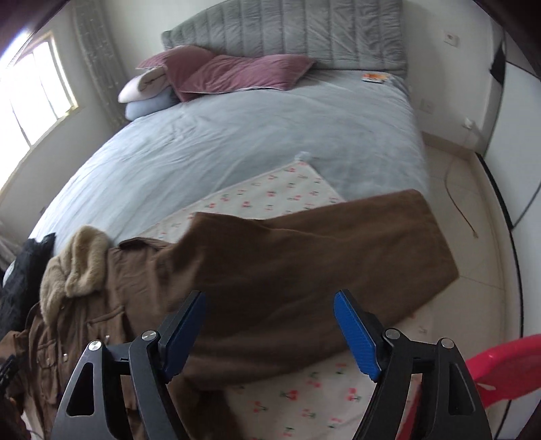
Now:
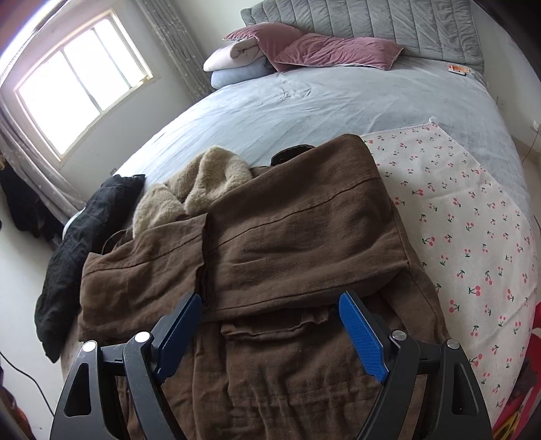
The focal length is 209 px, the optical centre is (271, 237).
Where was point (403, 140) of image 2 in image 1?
[251, 196]
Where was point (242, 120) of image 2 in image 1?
[126, 175]
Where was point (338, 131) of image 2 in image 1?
[187, 194]
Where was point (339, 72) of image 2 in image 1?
[234, 100]
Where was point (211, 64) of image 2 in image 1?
[124, 96]
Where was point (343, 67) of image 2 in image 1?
[242, 91]
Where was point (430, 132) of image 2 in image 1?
[294, 175]
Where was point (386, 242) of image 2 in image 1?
hidden
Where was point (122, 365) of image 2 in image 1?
on the gripper
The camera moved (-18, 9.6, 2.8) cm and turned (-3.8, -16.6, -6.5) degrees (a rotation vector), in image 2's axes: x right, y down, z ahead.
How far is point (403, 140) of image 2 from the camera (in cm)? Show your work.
Same point in image 1: (251, 196)
Lens distortion: too large to triangulate
Depth by eye ≈ 31.3 cm
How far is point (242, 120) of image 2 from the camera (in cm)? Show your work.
Same point in image 1: (126, 175)
Lens distortion: too large to triangulate
Depth by eye ≈ 59.9 cm
